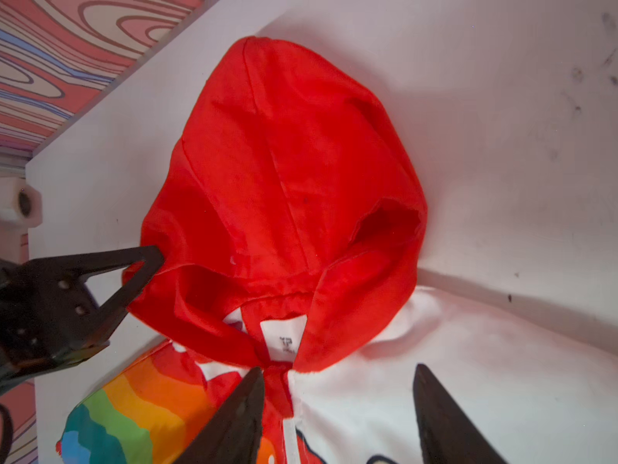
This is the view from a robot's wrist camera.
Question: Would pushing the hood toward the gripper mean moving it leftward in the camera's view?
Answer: no

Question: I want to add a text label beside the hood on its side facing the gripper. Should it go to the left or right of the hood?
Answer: right

